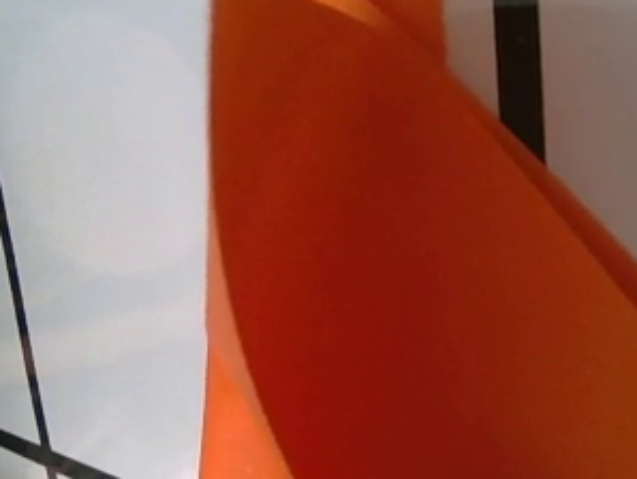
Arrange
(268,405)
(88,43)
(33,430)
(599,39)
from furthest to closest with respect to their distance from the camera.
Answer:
1. (33,430)
2. (88,43)
3. (268,405)
4. (599,39)

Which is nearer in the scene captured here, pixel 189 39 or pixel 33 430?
pixel 189 39

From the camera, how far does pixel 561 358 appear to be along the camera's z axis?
63 mm

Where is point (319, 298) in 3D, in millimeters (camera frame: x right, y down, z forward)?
(0, 5, 77)

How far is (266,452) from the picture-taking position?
0.295ft

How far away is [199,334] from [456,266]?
4.3 cm

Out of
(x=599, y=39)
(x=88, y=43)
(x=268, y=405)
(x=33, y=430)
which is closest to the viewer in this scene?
(x=599, y=39)

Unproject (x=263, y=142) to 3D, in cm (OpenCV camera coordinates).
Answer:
(-0.5, -0.8, 7.7)

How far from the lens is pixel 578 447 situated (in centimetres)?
6.3

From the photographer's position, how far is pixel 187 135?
0.319 ft

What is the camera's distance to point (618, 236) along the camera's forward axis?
0.061 metres

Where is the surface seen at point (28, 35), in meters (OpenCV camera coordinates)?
(-0.040, -0.028, 0.121)

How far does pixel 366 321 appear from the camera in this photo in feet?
0.244

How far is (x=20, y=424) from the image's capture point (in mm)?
150

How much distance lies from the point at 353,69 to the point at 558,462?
0.036m

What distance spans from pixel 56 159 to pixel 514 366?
0.079 m

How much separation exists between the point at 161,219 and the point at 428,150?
4.5 cm

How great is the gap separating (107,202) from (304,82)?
47mm

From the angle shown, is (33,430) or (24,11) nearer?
(24,11)

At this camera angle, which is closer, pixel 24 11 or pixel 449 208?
pixel 449 208

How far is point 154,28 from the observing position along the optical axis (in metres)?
0.098

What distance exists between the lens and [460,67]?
0.069 metres
